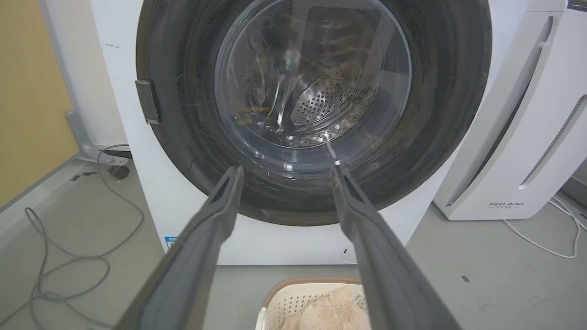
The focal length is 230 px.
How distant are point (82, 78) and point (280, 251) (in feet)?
3.091

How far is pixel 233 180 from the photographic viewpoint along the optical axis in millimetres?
96

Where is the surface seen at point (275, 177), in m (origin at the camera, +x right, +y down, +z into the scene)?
(-0.028, 0.036, 0.422)

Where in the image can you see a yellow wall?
(27, 92)

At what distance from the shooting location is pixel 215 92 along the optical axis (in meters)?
0.356

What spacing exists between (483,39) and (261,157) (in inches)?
14.79

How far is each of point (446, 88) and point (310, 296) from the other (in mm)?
445

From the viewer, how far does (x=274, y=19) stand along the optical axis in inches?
12.65

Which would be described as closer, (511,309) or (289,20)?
(289,20)

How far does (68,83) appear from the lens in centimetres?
79.2

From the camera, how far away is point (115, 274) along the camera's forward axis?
570 millimetres

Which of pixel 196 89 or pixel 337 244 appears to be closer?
pixel 196 89

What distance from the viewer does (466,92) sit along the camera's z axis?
314mm

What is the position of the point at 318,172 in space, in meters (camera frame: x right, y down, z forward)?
(0.056, 0.026, 0.440)

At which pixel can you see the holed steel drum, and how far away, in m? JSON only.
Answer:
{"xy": [321, 98], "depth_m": 0.414}

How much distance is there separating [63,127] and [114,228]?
458 mm

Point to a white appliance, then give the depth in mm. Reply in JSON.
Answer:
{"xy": [527, 138], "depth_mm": 604}

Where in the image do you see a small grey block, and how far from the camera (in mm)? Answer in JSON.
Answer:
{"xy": [147, 101], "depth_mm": 308}

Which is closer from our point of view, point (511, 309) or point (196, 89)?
point (196, 89)

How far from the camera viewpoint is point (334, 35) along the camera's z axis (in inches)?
13.63

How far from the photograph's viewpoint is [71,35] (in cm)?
72.0
